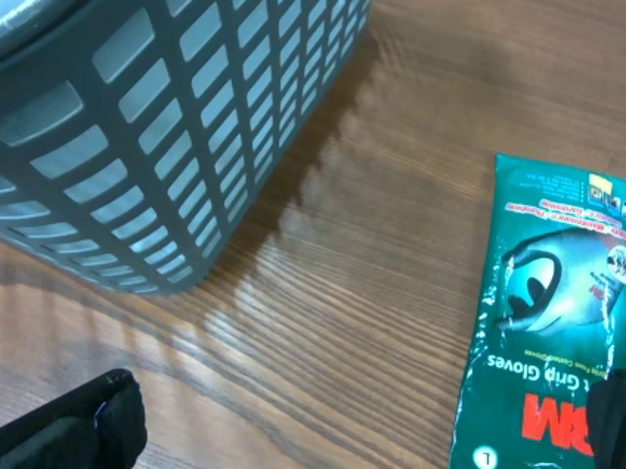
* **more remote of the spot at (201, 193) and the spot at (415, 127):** spot at (415, 127)
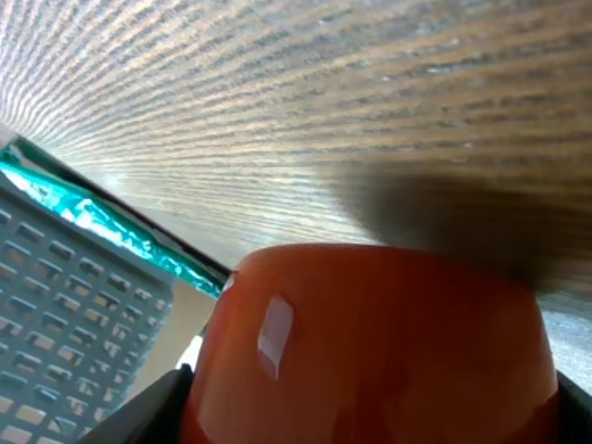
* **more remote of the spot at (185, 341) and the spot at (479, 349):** spot at (185, 341)
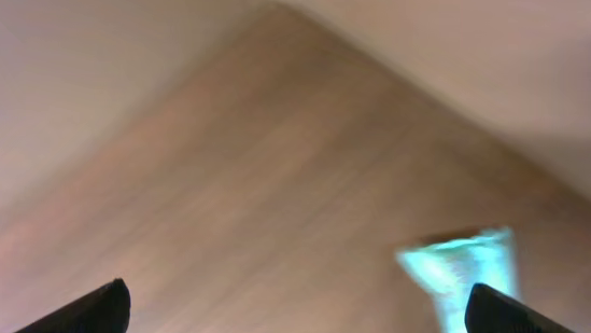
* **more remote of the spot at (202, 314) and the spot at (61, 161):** spot at (61, 161)
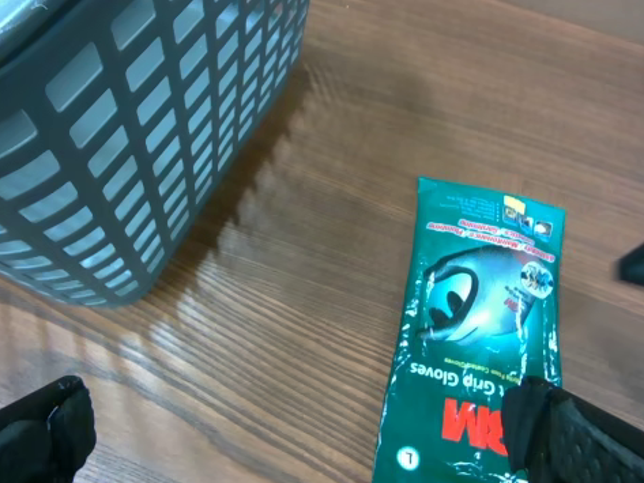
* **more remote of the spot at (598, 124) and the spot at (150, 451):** spot at (598, 124)
